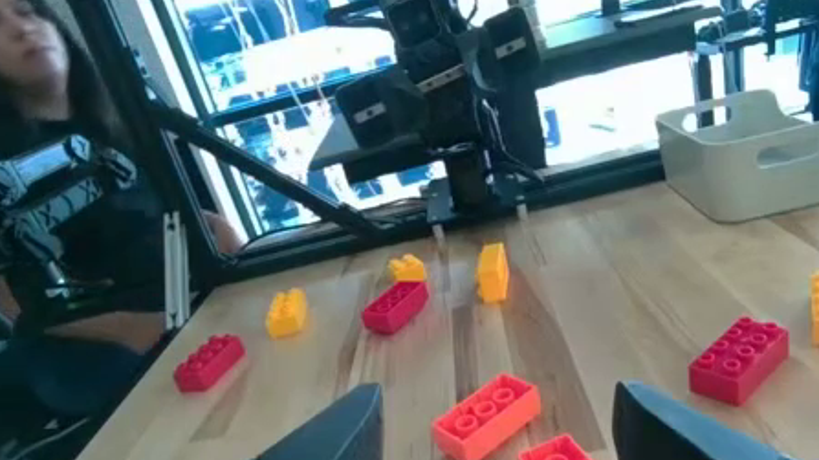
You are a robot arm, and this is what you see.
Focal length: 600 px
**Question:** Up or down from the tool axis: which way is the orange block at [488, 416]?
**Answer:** Go down.

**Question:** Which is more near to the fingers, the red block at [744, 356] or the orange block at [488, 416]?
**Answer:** It would be the orange block.

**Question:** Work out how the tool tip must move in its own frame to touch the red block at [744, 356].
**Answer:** Go 0.167 m right, 0.098 m down and 0.228 m forward.

